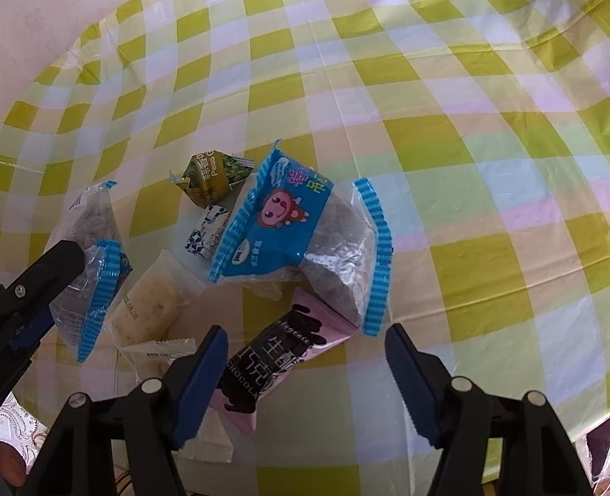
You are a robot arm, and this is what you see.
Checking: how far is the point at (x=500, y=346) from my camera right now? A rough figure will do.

roughly 12 cm

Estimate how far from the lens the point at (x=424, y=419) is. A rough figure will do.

roughly 7 cm

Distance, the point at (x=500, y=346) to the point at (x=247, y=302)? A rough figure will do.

roughly 15 cm

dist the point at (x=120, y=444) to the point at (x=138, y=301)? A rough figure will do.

roughly 12 cm

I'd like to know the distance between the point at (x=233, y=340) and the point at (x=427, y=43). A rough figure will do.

roughly 34 cm

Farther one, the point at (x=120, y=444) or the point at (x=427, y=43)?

the point at (x=427, y=43)

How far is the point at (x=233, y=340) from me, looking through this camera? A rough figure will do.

roughly 15 cm

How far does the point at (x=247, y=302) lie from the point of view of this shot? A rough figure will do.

roughly 16 cm

